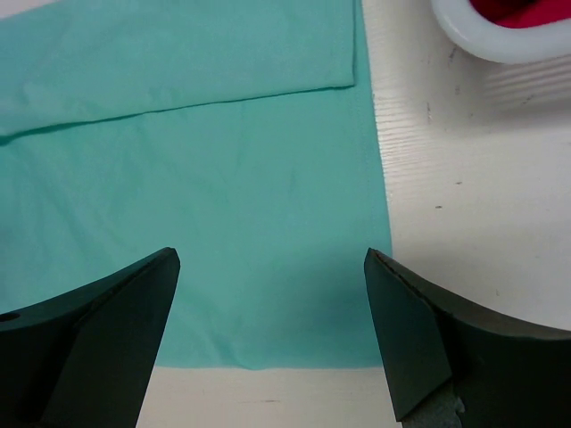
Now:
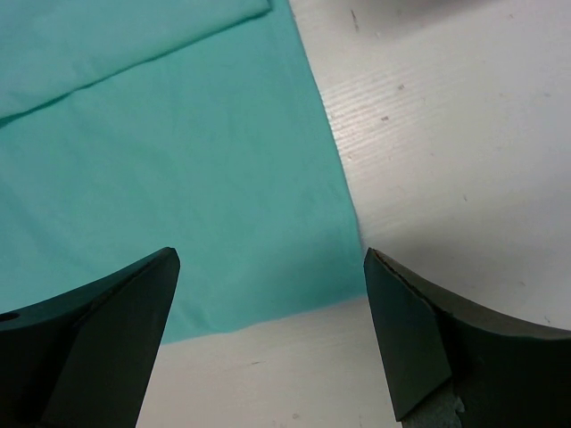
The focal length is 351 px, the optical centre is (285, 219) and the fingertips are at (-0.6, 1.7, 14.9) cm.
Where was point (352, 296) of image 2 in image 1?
[376, 364]
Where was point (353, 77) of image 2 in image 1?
[417, 163]
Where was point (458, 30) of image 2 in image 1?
[520, 144]
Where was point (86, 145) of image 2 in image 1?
[146, 166]
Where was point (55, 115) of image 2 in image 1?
[121, 131]
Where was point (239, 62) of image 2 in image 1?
[313, 125]
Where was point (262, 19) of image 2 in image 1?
[343, 91]
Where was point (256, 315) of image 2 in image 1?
[282, 359]
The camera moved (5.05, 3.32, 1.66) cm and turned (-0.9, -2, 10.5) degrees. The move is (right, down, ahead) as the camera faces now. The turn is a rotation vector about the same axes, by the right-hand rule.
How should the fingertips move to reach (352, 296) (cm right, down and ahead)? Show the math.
Match in image 1: (376, 364)
Lens distortion: small
With the camera's turn undone = (376, 364) rotated by (0.9, 2, -10.5) degrees = (413, 339)
Disparity in x = 413 - 352 = 61 px
Pixels from centre = 413 - 285 = 128 px
Depth = (focal length · move right - pixels from centre · move ahead) / disparity = (351 · 5.05 - 128 · 1.66) / 61 = (1772.55 - 212.48) / 61 = 1560.07 / 61 = 25.6 cm
Right of the camera = (x - centre x) · depth / focal length = (352 - 285) · 25.6 / 351 = 4.9 cm
Down from the camera = (y - centre y) · depth / focal length = (296 - 219) · 25.6 / 351 = 5.6 cm
From the fingertips = (right, down, depth) - fingertips = (4.9, 5.6, 25.6) - (-0.6, 1.7, 14.9) = (5.5, 3.9, 10.7) cm
Would the fingertips close on that exact spot? no
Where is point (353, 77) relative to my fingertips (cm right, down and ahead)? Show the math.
Match in image 1: (417, 163)
Lens distortion: small
With the camera's turn undone = (417, 163) rotated by (0.9, 2, -10.5) degrees = (418, 132)
Disparity in x = 418 - 353 = 65 px
Pixels from centre = 418 - 285 = 133 px
Depth = (focal length · move right - pixels from centre · move ahead) / disparity = (351 · 5.05 - 133 · 1.66) / 65 = (1772.55 - 220.78) / 65 = 1551.77 / 65 = 23.9 cm
Right of the camera = (x - centre x) · depth / focal length = (353 - 285) · 23.9 / 351 = 4.6 cm
Down from the camera = (y - centre y) · depth / focal length = (77 - 219) · 23.9 / 351 = -9.7 cm
From the fingertips = (right, down, depth) - fingertips = (4.6, -9.7, 23.9) - (-0.6, 1.7, 14.9) = (5.2, -11.4, 9.0) cm
Would the fingertips close on that exact spot? no
